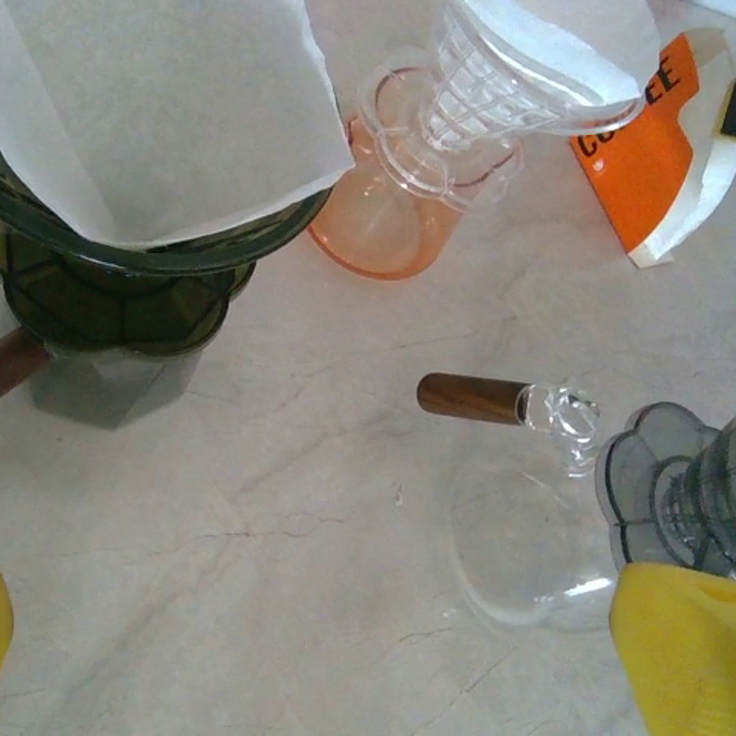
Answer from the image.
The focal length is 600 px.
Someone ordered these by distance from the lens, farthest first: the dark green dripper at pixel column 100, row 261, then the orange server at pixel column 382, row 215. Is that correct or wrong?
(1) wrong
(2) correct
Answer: (1) wrong
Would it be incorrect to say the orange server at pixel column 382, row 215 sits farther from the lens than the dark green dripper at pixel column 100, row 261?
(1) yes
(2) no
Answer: (2) no
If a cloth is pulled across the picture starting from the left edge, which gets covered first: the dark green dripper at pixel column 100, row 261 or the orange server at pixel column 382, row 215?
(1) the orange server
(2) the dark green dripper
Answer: (2) the dark green dripper
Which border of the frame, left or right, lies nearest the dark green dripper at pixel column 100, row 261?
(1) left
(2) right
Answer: (1) left
